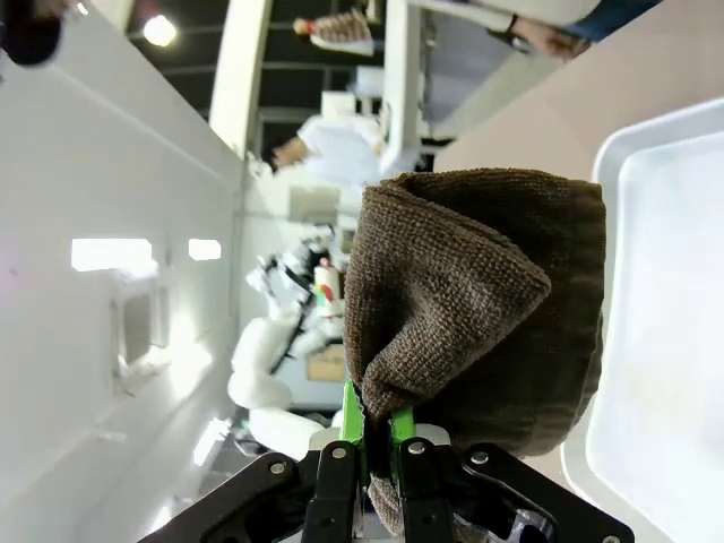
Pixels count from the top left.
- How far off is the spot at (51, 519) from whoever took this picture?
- Depth: 1.526 m.
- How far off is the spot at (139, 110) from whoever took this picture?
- Depth: 2.551 m.
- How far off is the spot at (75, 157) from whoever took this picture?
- Depth: 1.929 m.
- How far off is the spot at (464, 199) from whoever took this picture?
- Depth: 0.121 m.
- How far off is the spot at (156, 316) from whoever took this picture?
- Depth: 2.998 m.
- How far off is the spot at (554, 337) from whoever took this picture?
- Depth: 0.130 m.
